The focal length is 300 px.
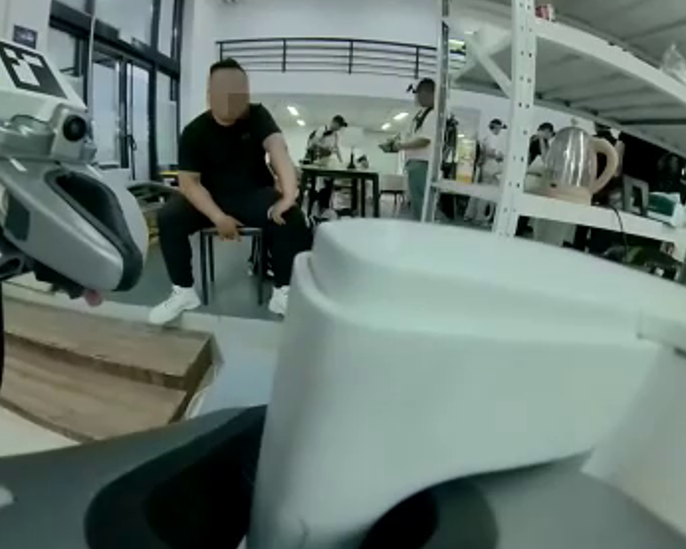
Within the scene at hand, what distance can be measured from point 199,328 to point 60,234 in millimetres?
1510

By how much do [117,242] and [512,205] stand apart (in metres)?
0.755

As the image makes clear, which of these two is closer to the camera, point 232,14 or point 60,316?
point 60,316

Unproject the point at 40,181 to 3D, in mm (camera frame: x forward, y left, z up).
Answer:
(116, 171, 53)

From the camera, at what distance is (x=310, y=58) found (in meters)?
5.721

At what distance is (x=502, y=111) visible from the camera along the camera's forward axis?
18.442 feet

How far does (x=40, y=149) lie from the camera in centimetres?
12.7

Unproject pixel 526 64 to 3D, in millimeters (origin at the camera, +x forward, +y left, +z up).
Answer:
(553, -428, 463)

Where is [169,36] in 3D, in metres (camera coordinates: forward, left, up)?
(4.188, 3.166, 4.574)

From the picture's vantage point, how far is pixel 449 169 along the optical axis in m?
1.213

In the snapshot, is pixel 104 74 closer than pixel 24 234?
No

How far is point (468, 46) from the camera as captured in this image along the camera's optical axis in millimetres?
823

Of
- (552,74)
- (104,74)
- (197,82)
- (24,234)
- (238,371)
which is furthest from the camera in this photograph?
(197,82)

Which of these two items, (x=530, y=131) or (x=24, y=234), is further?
(x=530, y=131)

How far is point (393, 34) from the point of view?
17.845 ft

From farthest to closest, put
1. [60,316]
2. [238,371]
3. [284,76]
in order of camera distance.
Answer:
1. [284,76]
2. [60,316]
3. [238,371]

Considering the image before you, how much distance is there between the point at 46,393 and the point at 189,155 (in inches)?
52.00

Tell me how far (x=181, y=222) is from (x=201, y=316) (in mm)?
490

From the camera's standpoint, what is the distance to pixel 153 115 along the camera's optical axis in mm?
4190

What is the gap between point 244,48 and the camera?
5583 mm

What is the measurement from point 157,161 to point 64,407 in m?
4.972

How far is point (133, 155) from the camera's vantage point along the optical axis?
3.825 metres

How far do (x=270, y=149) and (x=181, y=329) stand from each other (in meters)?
1.036
